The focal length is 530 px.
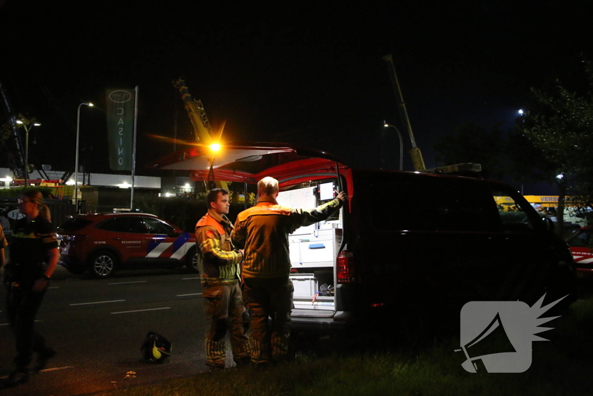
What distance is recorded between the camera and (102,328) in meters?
7.46

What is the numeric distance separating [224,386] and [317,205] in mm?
2426

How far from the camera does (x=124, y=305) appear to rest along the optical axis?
935 cm

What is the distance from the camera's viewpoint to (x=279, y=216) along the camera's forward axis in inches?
188

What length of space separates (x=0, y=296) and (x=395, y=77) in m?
14.6

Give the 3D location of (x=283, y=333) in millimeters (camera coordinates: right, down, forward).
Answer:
(-118, 1226, 4770)

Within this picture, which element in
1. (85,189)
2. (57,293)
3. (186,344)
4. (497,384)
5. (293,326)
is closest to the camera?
(497,384)

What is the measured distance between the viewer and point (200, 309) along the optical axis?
9055mm

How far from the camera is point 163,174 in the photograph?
64.2 meters

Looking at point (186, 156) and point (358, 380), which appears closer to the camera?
point (358, 380)

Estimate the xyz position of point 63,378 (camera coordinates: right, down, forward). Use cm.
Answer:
(-226, 175, 512)

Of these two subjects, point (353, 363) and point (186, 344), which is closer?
point (353, 363)

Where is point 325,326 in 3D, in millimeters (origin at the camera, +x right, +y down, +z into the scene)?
(281, 1259, 5164)

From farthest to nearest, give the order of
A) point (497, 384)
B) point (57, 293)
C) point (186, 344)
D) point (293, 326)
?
1. point (57, 293)
2. point (186, 344)
3. point (293, 326)
4. point (497, 384)

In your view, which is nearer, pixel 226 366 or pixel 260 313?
pixel 260 313

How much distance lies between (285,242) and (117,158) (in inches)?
805

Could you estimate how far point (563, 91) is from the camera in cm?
803

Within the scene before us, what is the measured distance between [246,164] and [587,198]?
5.62 m

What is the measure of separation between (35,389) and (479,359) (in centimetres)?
419

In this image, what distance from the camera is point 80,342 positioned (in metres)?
6.63

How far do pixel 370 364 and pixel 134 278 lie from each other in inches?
402

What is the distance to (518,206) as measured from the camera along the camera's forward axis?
7.32 metres

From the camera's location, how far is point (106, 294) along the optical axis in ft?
35.1
